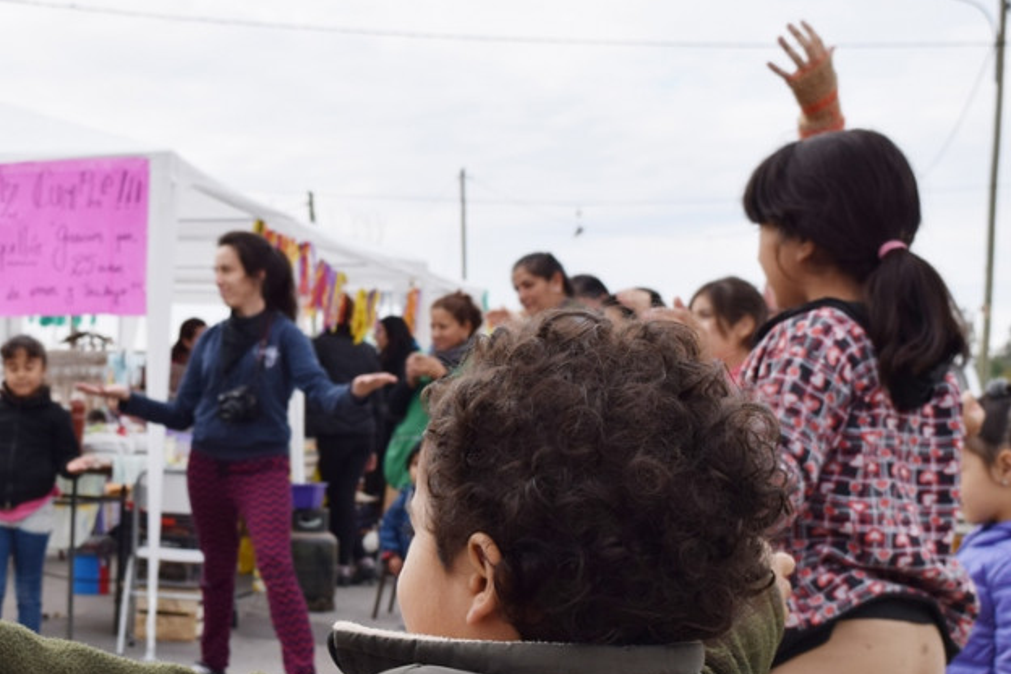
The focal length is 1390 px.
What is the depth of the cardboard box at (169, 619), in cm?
749.6
